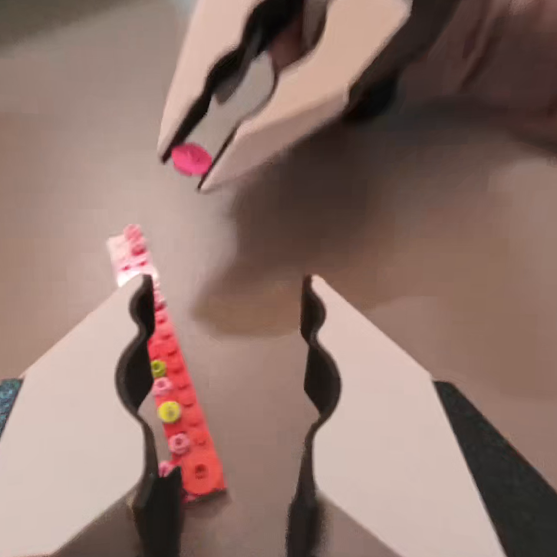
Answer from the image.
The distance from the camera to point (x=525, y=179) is 11.1in.
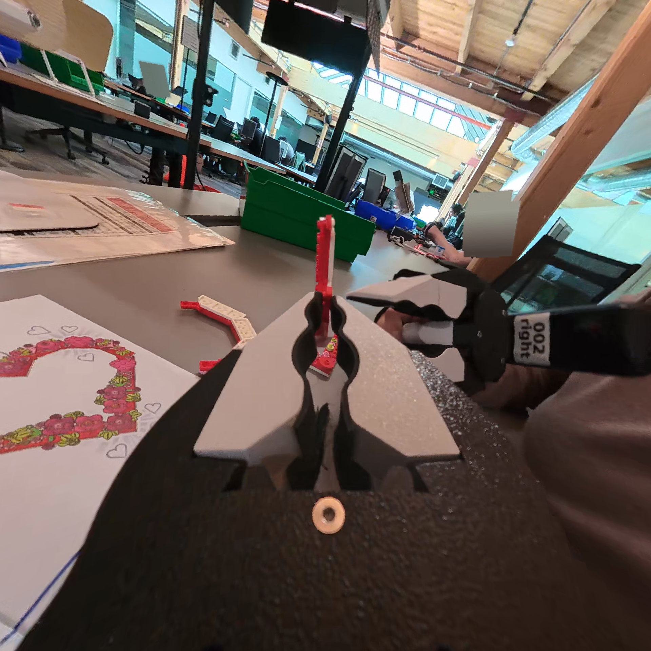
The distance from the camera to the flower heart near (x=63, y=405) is 5.7in.
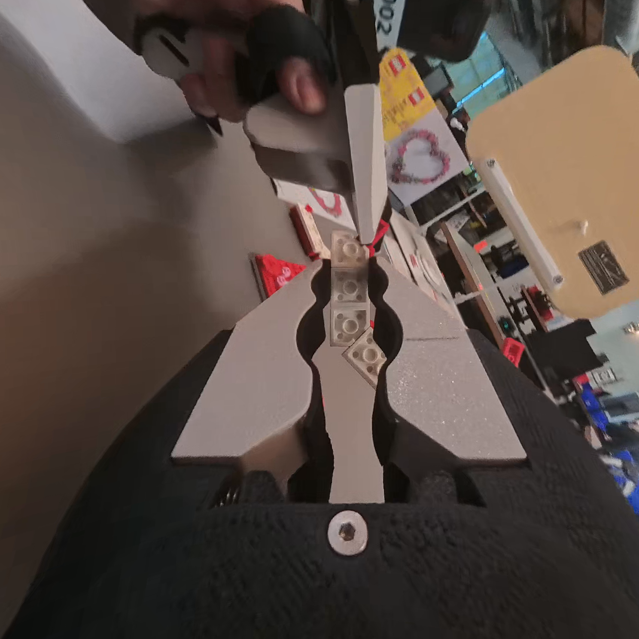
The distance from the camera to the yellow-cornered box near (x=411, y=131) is 21.1in.
